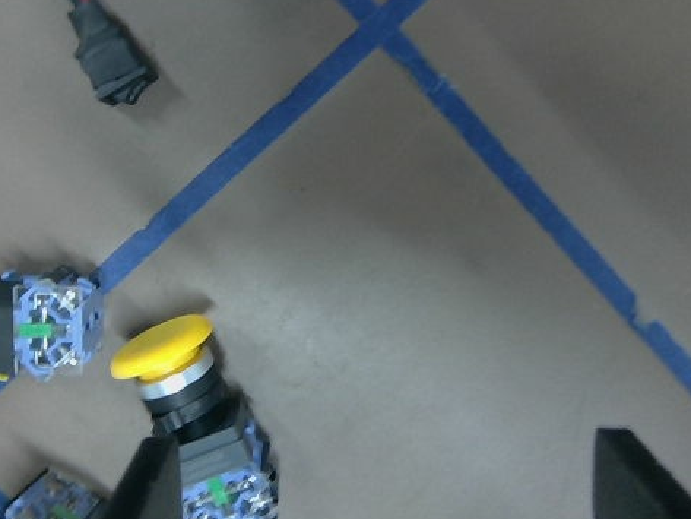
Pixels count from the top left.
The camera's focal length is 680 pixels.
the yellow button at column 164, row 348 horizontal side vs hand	left
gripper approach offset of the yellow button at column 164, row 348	7.5cm
